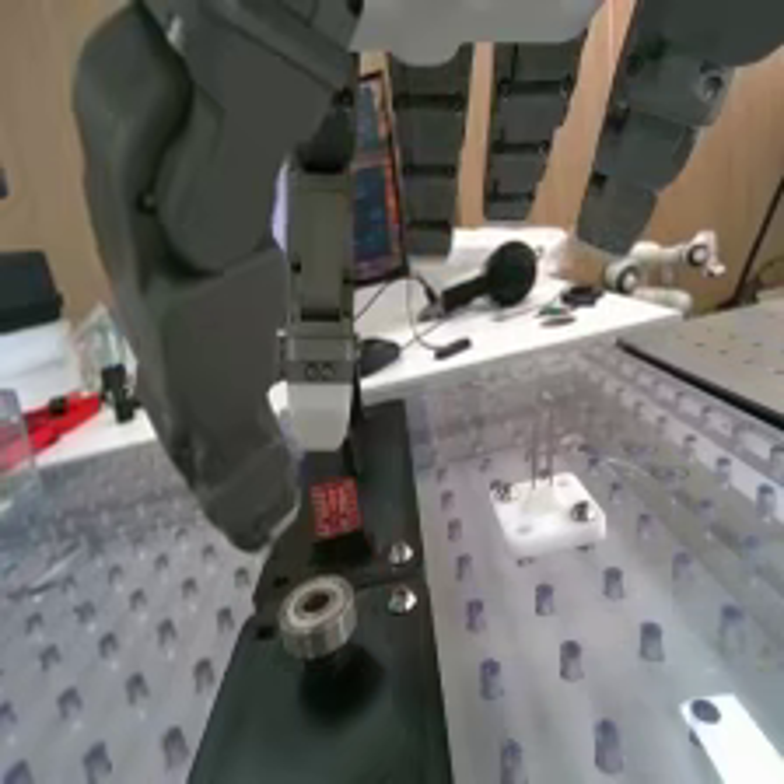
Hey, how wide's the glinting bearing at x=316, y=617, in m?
roughly 0.022 metres
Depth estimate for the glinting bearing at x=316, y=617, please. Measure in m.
roughly 0.141 metres
